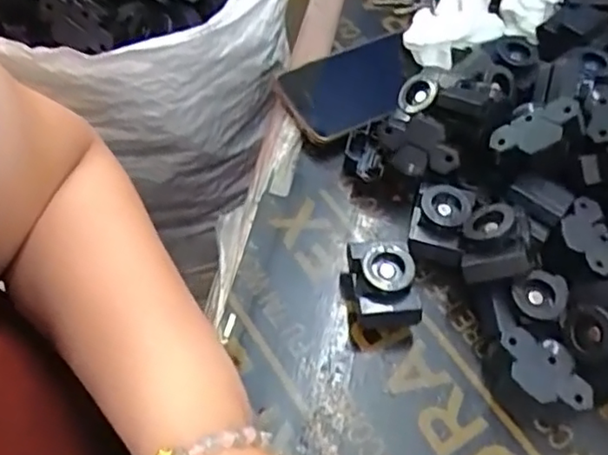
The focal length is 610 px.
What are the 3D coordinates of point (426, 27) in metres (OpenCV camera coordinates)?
(0.099, -0.162, 0.495)

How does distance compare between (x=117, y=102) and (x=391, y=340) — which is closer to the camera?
(x=391, y=340)

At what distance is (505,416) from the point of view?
36.7 cm

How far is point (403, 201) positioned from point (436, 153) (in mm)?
51

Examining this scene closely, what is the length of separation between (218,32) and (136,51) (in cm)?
6.6

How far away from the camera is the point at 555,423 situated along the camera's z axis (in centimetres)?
36.5

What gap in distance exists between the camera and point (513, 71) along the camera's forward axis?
469 millimetres

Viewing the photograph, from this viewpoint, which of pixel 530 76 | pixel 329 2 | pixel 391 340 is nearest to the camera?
pixel 391 340

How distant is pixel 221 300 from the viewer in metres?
0.399

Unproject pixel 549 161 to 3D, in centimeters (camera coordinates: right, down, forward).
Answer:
(15.9, -4.3, 39.8)

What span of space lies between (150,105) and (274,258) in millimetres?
175

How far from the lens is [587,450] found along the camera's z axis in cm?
35.8

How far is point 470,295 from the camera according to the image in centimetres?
39.5

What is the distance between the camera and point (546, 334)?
1.187 feet

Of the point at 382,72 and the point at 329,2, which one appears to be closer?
the point at 382,72

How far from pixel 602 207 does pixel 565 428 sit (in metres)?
0.145

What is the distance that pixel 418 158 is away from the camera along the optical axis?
414mm

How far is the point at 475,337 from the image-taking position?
0.392m

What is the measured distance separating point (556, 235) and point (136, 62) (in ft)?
1.051

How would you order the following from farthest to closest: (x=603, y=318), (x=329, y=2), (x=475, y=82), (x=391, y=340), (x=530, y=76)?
1. (x=329, y=2)
2. (x=530, y=76)
3. (x=475, y=82)
4. (x=391, y=340)
5. (x=603, y=318)

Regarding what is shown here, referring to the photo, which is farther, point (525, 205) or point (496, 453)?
point (525, 205)

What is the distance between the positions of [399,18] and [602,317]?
0.328m

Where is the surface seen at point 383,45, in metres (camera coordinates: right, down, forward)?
(0.068, -0.156, 0.524)
